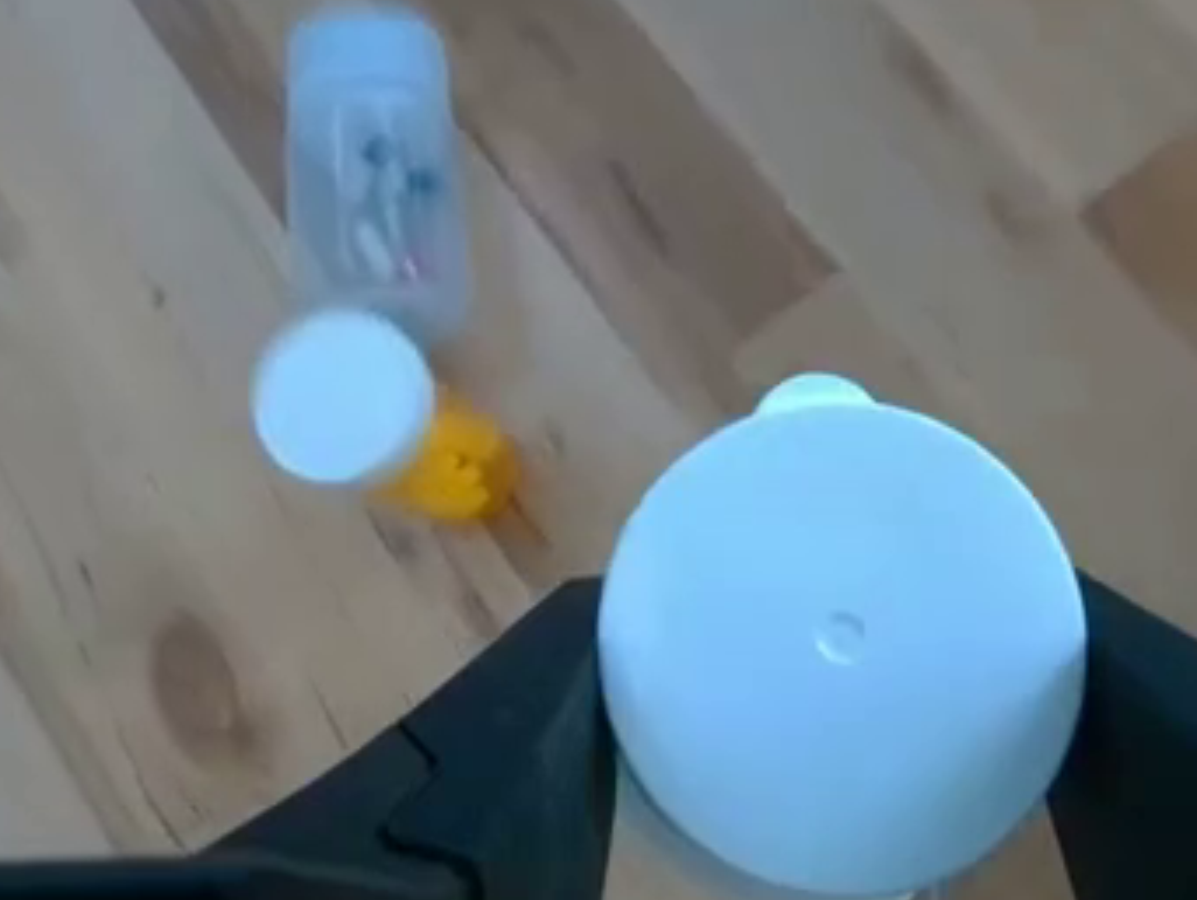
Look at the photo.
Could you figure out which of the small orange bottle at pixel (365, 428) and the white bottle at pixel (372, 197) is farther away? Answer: Farther: the white bottle
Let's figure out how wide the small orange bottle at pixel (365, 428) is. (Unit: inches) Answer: Looks like 0.9 inches.
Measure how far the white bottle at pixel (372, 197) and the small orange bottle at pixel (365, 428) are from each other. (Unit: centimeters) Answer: approx 7.1 centimeters
